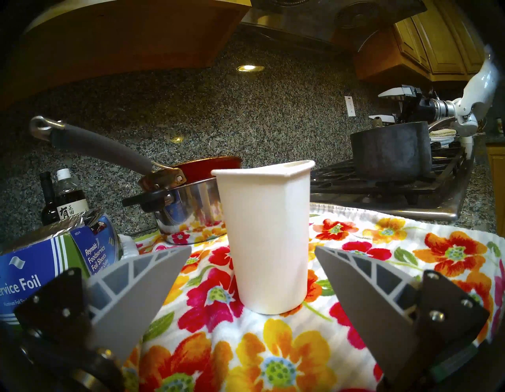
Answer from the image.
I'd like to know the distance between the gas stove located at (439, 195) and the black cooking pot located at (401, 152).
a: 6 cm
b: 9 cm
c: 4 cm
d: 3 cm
b
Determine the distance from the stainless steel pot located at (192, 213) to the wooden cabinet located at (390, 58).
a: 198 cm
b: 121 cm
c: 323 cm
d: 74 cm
b
